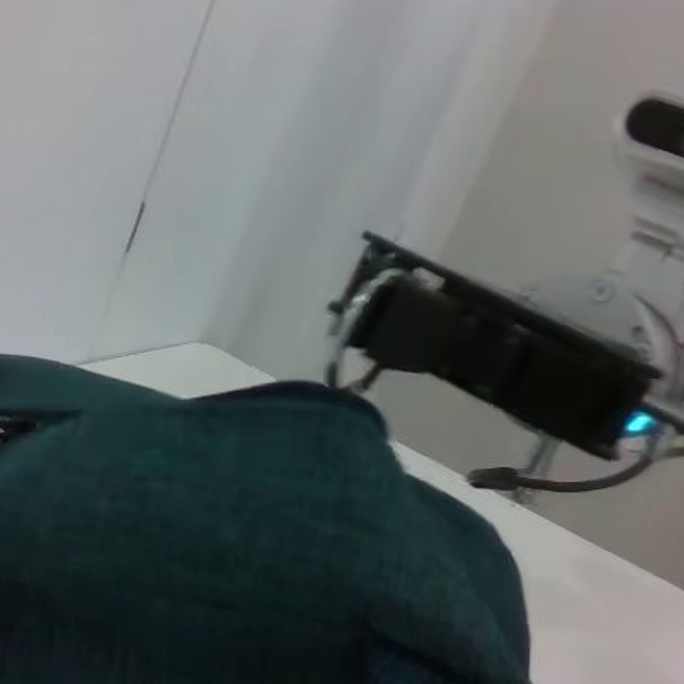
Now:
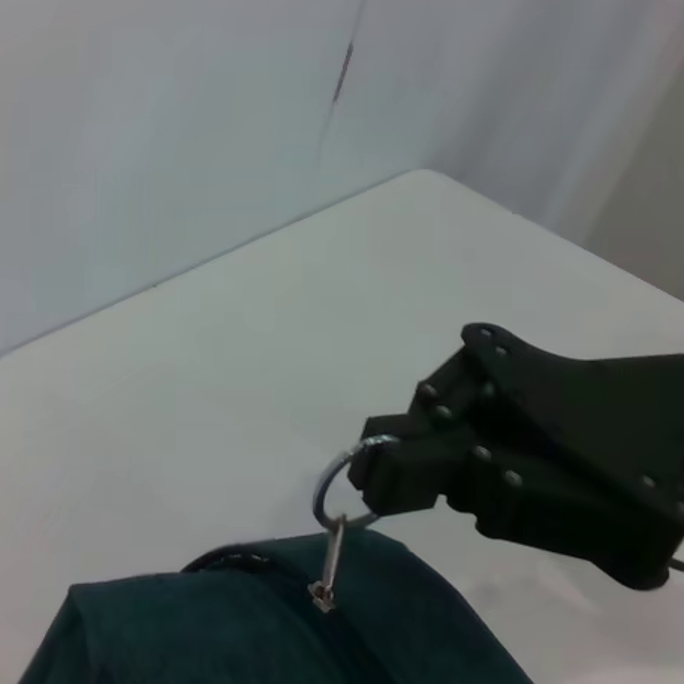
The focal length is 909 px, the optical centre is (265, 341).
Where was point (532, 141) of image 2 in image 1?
[294, 347]
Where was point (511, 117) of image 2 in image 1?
[276, 317]
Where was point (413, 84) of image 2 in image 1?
[196, 256]
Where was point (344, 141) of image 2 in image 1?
[135, 292]
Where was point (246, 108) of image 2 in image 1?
[50, 229]
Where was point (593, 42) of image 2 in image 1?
[341, 268]
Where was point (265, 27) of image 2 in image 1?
[73, 158]
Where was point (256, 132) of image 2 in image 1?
[58, 256]
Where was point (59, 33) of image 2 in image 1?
out of view
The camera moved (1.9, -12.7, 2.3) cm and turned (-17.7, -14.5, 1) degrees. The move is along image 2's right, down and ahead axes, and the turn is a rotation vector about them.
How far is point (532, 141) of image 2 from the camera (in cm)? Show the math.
In image 1: (294, 347)
Lens distortion: small
Without the rotation = (294, 347) rotated by (17.7, 14.5, -1) degrees = (538, 47)
Disparity in y = 47 - 141 = -94 px
Pixels from centre = 47 - 341 = -294 px
Depth = (focal length * move down - pixels from centre * move ahead) / disparity = (909 * (-12.7) - (-294) * 2.3) / (-94) = (-11544.3 - (-676.2)) / (-94) = -10868.1 / (-94) = 115.6 cm
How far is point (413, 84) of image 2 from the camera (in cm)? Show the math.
In image 1: (196, 256)
Lens distortion: small
Without the rotation = (196, 256) rotated by (17.7, 14.5, -1) degrees = (429, -51)
Disparity in y = -51 - 84 = -135 px
Pixels from centre = -51 - 341 = -392 px
Depth = (focal length * move down - pixels from centre * move ahead) / disparity = (909 * (-12.7) - (-392) * 2.3) / (-135) = (-11544.3 - (-901.6)) / (-135) = -10642.7 / (-135) = 78.8 cm
